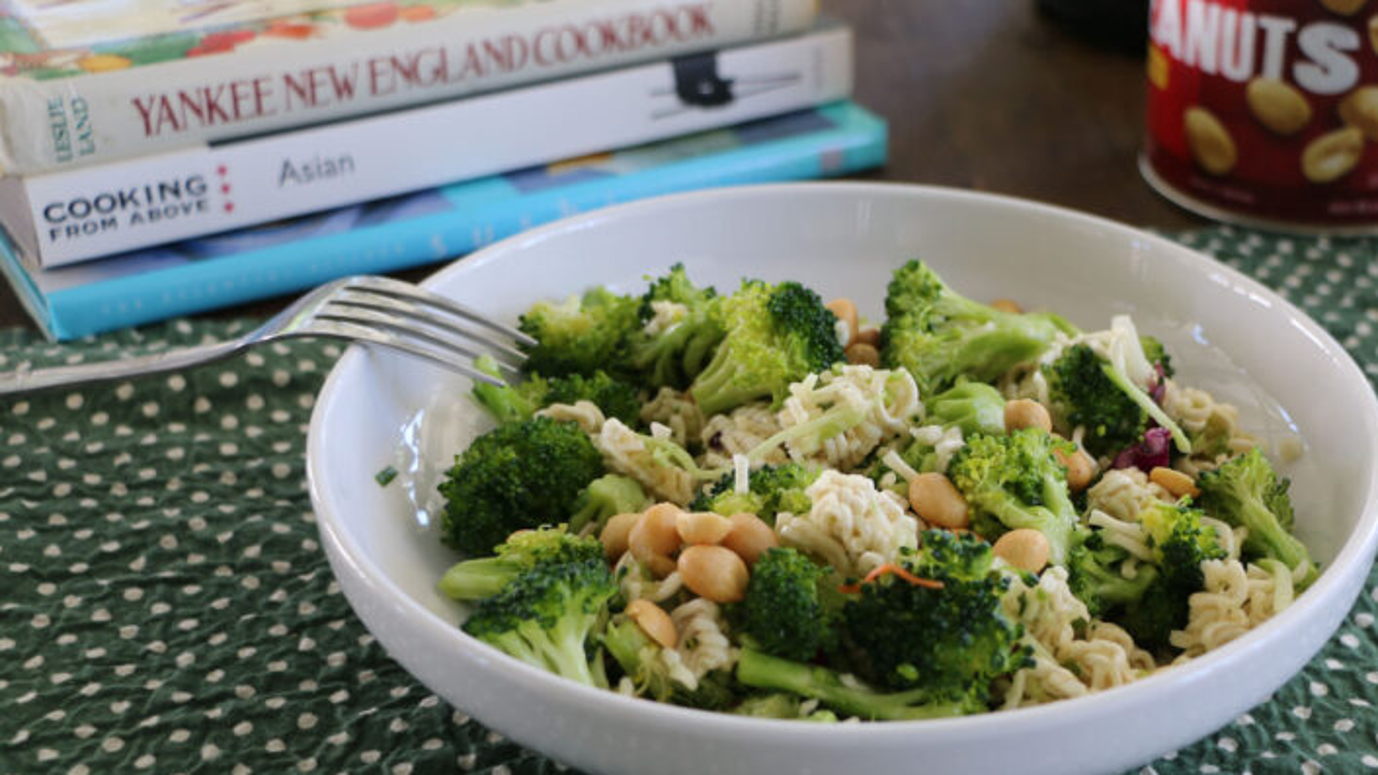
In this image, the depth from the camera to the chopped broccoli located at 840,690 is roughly 50.4 cm.
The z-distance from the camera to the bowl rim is 46.2 cm.
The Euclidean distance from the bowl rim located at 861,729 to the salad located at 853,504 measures 7.3 cm.
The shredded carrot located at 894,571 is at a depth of 50.9 cm.
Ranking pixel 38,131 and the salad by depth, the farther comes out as pixel 38,131.
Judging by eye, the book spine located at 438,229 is 79.2 cm from the camera.
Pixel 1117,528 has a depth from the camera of 55.4 cm.
